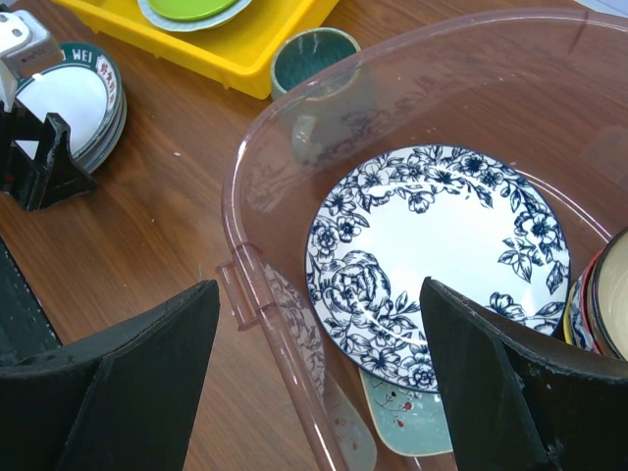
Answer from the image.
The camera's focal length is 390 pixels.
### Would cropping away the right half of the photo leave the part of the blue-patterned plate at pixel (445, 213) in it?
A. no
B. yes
A

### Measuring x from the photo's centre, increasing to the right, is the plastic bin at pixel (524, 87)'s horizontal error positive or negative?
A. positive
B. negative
A

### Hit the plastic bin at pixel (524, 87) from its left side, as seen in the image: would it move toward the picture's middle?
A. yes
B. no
B

